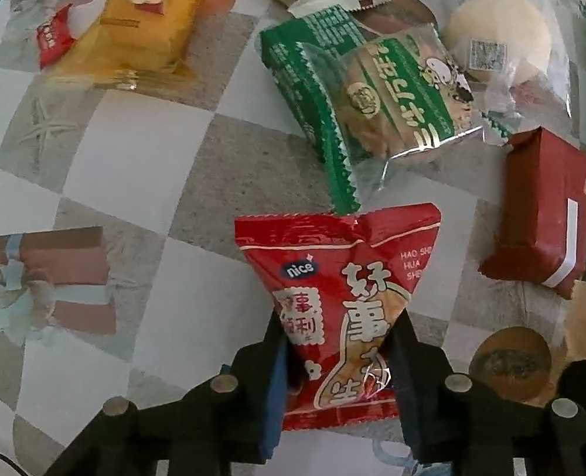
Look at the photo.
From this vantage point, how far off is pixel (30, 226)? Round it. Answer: 15 centimetres
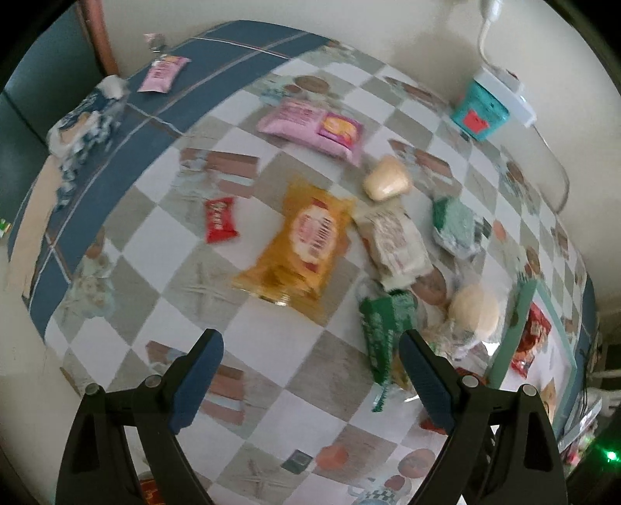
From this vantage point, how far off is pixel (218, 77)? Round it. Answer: 24 centimetres
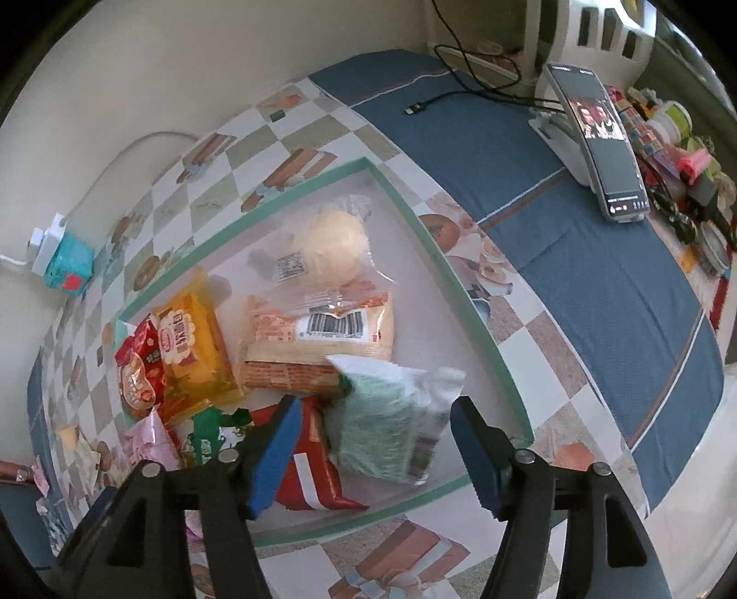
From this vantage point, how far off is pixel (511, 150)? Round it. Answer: 21 centimetres
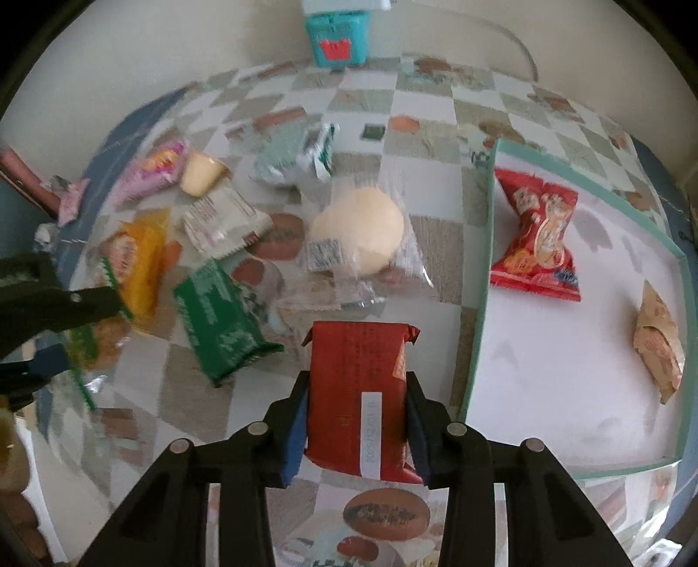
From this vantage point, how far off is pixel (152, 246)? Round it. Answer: 16 centimetres
